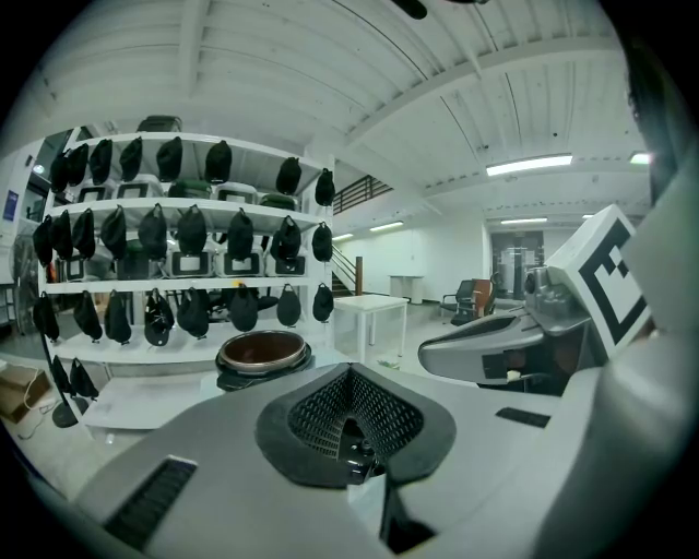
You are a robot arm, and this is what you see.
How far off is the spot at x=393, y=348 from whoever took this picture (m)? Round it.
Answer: 2.2
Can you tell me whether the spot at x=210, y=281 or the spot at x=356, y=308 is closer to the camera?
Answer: spot at x=210, y=281
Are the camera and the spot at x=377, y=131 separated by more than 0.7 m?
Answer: Yes.
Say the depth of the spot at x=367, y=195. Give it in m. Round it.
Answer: 4.2
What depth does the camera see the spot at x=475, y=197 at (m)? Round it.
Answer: 2.9
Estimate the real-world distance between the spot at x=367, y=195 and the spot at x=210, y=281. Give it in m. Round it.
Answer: 4.4
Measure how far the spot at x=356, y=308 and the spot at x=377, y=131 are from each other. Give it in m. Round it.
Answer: 2.1
